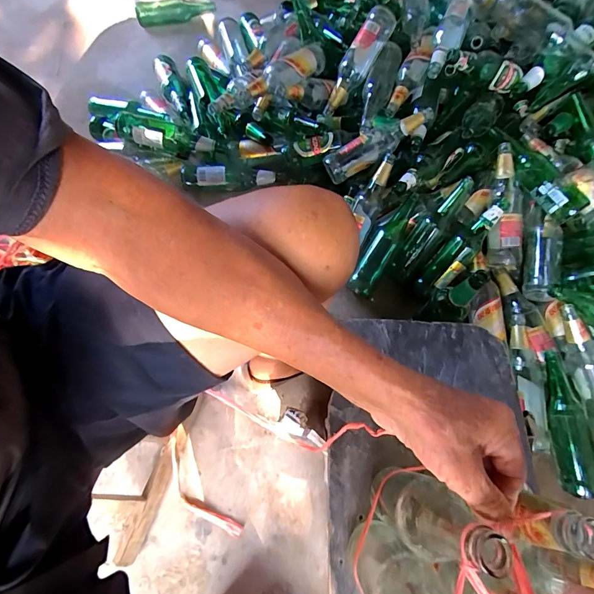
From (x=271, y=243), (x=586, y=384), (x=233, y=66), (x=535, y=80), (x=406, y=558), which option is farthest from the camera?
(x=233, y=66)

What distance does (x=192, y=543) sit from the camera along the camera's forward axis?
647mm

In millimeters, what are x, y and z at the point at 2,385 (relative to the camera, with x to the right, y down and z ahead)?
(-239, 72, 288)

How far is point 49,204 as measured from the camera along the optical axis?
20.3cm

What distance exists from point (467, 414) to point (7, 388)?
1.181 feet

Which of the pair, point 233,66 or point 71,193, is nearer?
point 71,193

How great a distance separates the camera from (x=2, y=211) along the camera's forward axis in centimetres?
19.0

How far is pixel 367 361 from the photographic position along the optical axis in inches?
9.41

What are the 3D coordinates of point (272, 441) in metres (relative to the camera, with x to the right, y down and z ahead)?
(-0.050, 0.292, 0.709)

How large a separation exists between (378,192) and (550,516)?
0.706m

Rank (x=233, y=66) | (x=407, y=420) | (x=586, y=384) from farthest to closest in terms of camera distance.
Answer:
(x=233, y=66) → (x=586, y=384) → (x=407, y=420)

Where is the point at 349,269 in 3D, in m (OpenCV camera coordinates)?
(0.046, -0.025, 0.299)

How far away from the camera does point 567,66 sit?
2.465 feet

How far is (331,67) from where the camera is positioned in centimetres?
100.6

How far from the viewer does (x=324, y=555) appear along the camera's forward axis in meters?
0.629

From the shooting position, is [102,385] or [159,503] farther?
[159,503]

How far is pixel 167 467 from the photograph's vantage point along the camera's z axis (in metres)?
0.671

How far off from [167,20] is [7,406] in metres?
1.580

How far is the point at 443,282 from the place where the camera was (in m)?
0.778

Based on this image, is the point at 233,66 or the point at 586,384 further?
the point at 233,66

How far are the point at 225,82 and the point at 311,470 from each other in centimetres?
106.4

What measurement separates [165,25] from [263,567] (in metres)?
1.718

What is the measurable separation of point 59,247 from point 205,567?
65.6 cm
